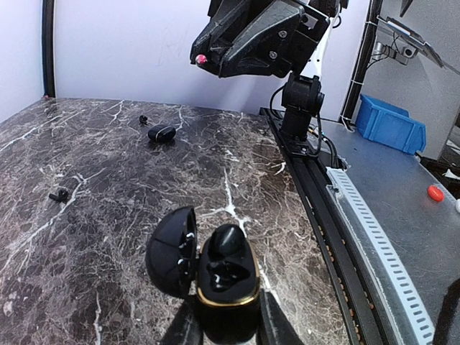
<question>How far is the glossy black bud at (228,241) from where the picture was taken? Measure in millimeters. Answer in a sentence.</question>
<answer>The distance from the camera to the glossy black bud at (228,241) is 94 mm.</answer>
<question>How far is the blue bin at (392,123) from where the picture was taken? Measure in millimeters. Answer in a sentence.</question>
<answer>The distance from the camera to the blue bin at (392,123) is 621 mm.</answer>
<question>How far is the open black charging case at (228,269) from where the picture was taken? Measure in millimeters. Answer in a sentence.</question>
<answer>The distance from the camera to the open black charging case at (228,269) is 82 mm.</answer>
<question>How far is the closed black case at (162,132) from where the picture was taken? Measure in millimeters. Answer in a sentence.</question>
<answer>The distance from the camera to the closed black case at (162,132) is 449 mm.</answer>
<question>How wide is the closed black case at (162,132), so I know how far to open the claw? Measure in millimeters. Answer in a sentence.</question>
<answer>In reality, the closed black case at (162,132) is 54 mm wide.</answer>
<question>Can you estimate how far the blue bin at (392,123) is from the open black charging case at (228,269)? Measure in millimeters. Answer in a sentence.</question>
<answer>distance from the open black charging case at (228,269) to the blue bin at (392,123) is roughly 765 mm</answer>
